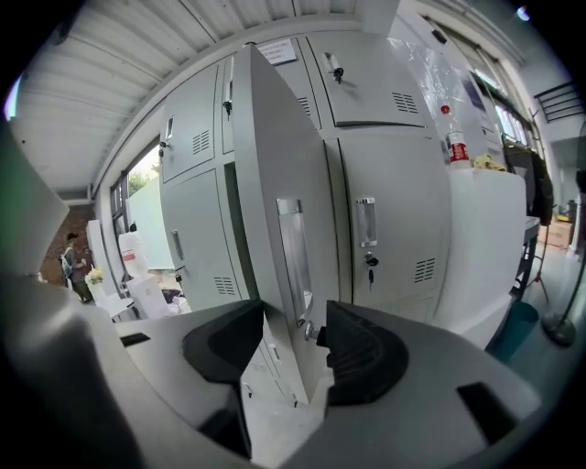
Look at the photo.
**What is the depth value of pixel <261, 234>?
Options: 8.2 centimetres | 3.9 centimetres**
8.2 centimetres

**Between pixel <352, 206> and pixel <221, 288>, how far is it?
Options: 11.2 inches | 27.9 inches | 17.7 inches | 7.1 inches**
17.7 inches

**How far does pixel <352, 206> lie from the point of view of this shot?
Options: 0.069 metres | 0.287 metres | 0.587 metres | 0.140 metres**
0.287 metres

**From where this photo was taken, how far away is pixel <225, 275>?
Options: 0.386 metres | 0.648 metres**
0.386 metres

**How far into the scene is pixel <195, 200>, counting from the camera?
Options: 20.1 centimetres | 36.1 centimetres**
36.1 centimetres

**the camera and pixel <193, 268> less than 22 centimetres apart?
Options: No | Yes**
No

